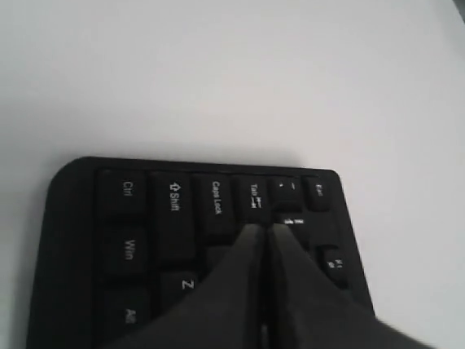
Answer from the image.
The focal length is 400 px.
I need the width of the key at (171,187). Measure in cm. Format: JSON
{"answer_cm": 1.6}
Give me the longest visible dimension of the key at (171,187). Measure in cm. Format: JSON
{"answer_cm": 3.8}
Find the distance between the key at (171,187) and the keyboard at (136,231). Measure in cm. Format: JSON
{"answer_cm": 2.4}
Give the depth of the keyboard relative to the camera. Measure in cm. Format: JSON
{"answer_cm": 15.5}
